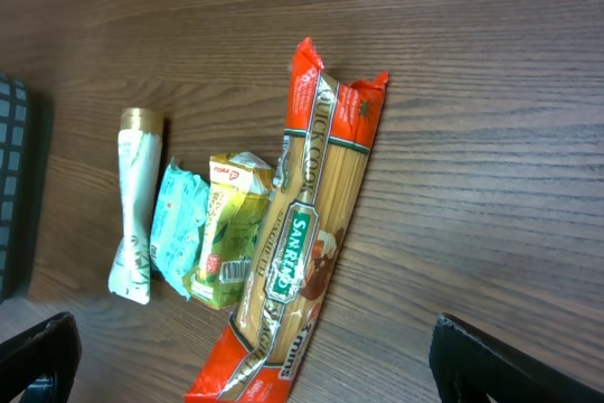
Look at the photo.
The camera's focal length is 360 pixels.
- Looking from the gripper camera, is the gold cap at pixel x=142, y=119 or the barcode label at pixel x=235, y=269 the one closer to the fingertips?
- The barcode label.
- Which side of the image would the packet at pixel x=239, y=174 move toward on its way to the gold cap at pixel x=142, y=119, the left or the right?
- Left.
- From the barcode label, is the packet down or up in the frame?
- Up.
